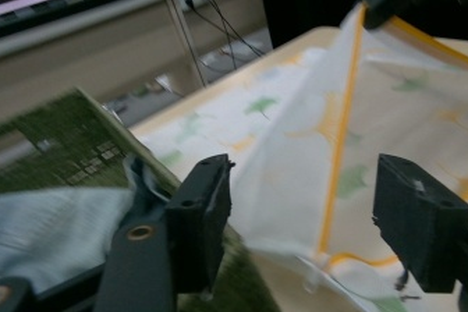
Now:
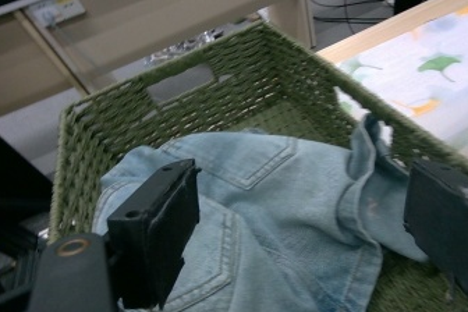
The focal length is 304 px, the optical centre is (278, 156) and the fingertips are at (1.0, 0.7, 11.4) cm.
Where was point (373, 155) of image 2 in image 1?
[135, 191]
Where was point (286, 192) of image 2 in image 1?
[68, 243]
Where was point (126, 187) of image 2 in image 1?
out of view
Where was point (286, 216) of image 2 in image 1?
[66, 267]
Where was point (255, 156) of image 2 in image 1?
[37, 214]
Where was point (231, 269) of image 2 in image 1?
out of view
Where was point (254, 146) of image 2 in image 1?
[36, 205]
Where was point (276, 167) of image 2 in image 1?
[59, 221]
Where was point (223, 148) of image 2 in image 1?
[3, 212]
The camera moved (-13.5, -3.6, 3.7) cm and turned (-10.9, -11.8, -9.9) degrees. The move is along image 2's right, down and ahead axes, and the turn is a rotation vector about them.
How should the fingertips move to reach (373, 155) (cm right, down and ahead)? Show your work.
Same point in image 1: (135, 191)
Lens distortion: small
Without the rotation = (135, 191) rotated by (10.9, 11.8, 9.9) degrees = (206, 114)
Disparity in x = 206 - 373 = -167 px
Pixels from centre = 206 - 278 = -72 px
Depth = (focal length * move right - pixels from centre * move ahead) / disparity = (304 * (-13.5) - (-72) * 3.7) / (-167) = (-4104 - (-266.4)) / (-167) = -3837.6 / (-167) = 23.0 cm
Right of the camera = (x - centre x) * depth / focal length = (373 - 278) * 23.0 / 304 = 7.2 cm
Down from the camera = (y - centre y) * depth / focal length = (155 - 156) * 23.0 / 304 = -0.1 cm
From the fingertips = (right, down, depth) - fingertips = (7.2, -0.1, 23.0) - (1.0, 0.7, 11.4) = (6.2, -0.8, 11.6) cm
Would the fingertips close on that exact spot? no
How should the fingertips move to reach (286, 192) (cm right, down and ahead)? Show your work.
Same point in image 1: (68, 243)
Lens distortion: small
Without the rotation = (68, 243) rotated by (10.9, 11.8, 9.9) degrees = (148, 150)
Disparity in x = 148 - 286 = -138 px
Pixels from centre = 148 - 278 = -130 px
Depth = (focal length * move right - pixels from centre * move ahead) / disparity = (304 * (-13.5) - (-130) * 3.7) / (-138) = (-4104 - (-481)) / (-138) = -3623 / (-138) = 26.3 cm
Right of the camera = (x - centre x) * depth / focal length = (286 - 278) * 26.3 / 304 = 0.7 cm
Down from the camera = (y - centre y) * depth / focal length = (192 - 156) * 26.3 / 304 = 3.1 cm
From the fingertips = (right, down, depth) - fingertips = (0.7, 3.1, 26.3) - (1.0, 0.7, 11.4) = (-0.3, 2.4, 14.9) cm
Would the fingertips close on that exact spot? no
